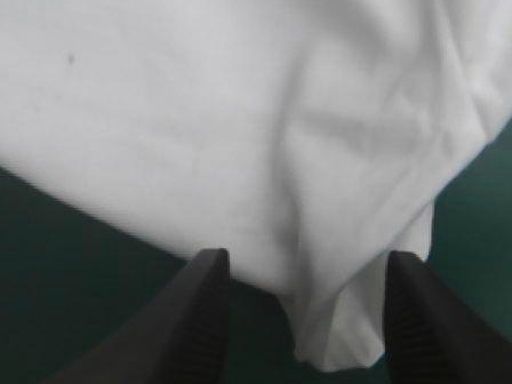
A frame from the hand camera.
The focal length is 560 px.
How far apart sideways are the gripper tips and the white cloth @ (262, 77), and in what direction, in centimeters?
1cm to the left.
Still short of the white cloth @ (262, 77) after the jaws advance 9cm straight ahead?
No.
